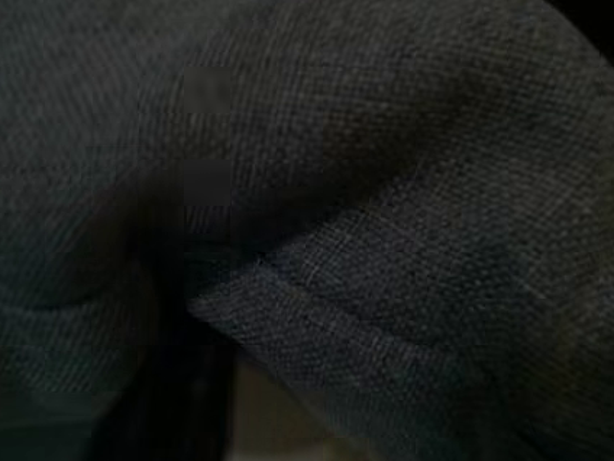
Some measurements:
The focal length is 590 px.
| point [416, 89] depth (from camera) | 0.061 m |
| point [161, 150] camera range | 0.062 m |
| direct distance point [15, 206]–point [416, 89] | 0.044 m |
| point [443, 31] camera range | 0.060 m |
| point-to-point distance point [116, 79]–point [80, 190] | 0.013 m |
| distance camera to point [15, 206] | 0.063 m |
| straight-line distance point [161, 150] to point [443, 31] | 0.032 m |
